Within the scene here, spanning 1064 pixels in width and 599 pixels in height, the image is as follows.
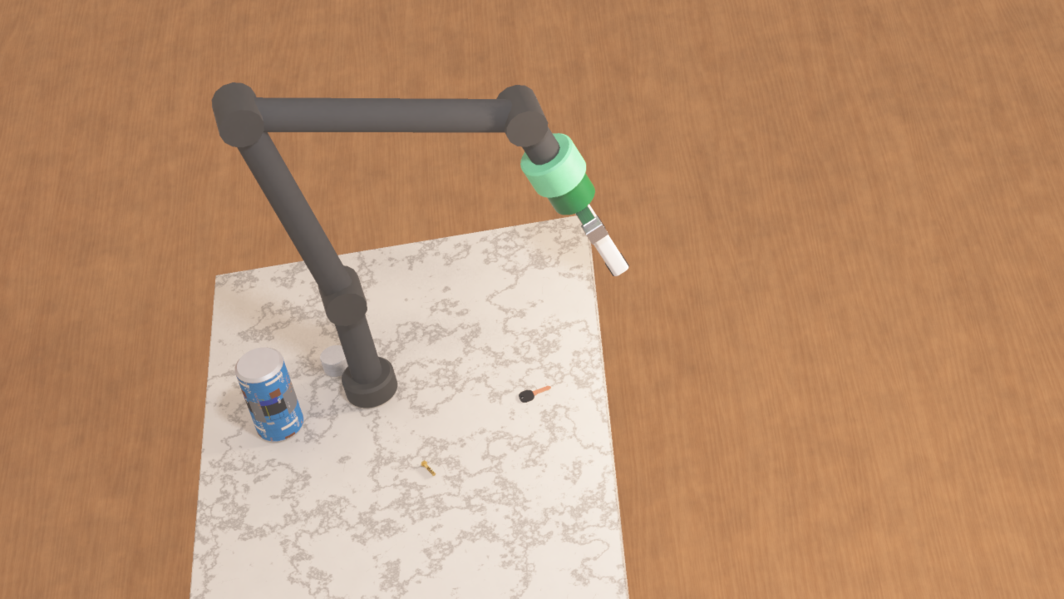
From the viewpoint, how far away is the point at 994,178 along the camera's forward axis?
428.3 centimetres

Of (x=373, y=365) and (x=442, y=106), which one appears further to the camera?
(x=373, y=365)

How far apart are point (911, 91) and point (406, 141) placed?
3.448ft

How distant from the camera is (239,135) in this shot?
2.689 meters

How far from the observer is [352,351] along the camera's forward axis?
2971 mm

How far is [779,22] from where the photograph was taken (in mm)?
4760

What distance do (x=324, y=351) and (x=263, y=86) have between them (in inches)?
76.10

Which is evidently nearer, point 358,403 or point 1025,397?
point 358,403

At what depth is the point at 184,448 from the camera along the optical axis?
162.52 inches

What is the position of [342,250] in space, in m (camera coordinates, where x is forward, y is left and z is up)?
(4.461, 0.379, 0.097)

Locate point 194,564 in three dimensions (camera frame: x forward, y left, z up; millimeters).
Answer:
(2872, 434, -341)

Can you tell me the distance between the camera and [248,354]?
9.725 ft

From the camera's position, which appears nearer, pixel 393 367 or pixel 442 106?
pixel 442 106

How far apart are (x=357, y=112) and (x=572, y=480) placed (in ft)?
1.798

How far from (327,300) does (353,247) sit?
5.151 ft

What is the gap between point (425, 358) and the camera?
10.103ft

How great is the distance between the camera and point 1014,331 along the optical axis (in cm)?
397.8
